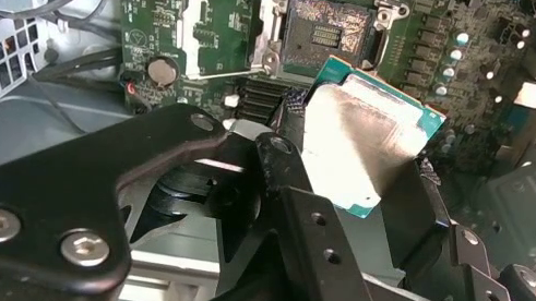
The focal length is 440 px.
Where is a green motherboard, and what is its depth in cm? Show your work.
Pixel: (426, 0)
Endpoints: (123, 43), (535, 43)
Span in the image = 535 - 123 = 412 px
Actual span: about 29.2 cm
Distance = focal length * actual span / span in the image = 440 * 29.2 / 412 = 31.2 cm
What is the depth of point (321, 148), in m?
0.14
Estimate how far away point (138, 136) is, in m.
0.09
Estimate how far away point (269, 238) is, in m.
0.09
